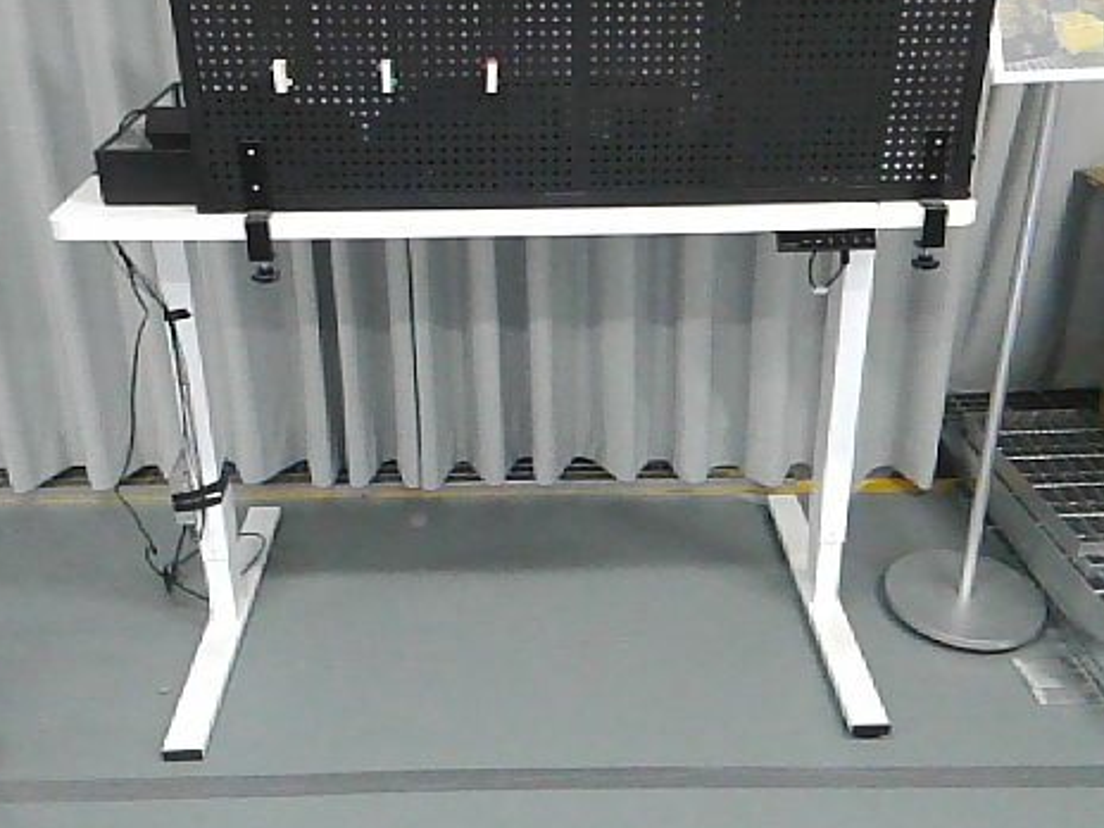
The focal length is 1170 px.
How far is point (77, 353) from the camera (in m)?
2.400
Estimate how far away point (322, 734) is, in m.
1.865
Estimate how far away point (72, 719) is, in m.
1.904
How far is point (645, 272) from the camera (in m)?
2.289
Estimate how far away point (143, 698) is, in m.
1.909
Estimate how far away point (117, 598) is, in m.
2.193
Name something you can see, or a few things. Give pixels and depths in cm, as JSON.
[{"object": "metal sign stand", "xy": [1067, 8], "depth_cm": 167.2}, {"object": "black perforated pegboard panel", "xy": [403, 13], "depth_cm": 138.2}]
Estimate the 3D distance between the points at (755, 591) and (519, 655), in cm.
45.4
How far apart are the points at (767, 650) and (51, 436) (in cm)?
152.4
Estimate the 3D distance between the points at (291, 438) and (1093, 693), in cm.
157.7
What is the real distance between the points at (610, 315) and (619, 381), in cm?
13.4
